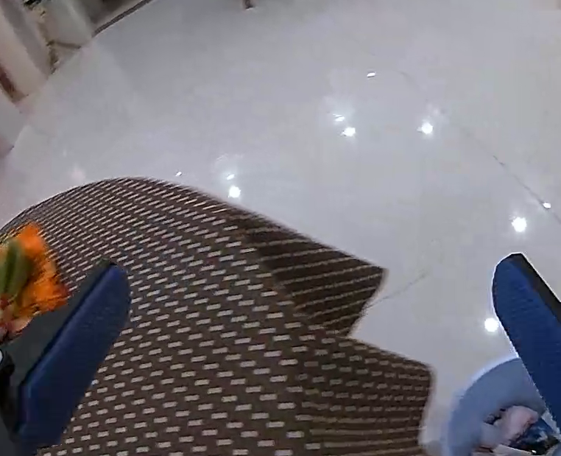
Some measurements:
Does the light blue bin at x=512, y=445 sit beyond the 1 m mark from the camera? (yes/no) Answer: No
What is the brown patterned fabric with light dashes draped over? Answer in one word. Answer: Table
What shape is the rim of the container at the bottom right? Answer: Its rim is round.
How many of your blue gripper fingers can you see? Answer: Two
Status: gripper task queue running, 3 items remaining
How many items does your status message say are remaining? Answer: 3 items
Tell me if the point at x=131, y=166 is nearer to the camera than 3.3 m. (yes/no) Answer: Yes
